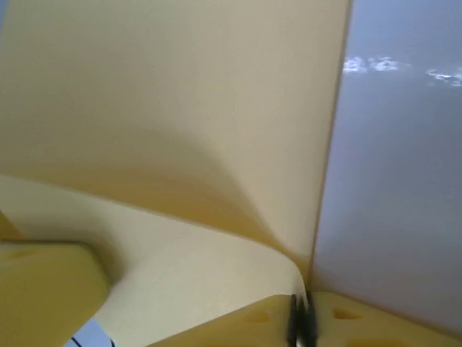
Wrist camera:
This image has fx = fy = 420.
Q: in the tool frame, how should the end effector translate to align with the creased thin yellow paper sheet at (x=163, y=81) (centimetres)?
left by 3.4; up by 4.4
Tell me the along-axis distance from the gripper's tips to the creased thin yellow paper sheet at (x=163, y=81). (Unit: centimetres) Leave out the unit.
3.3
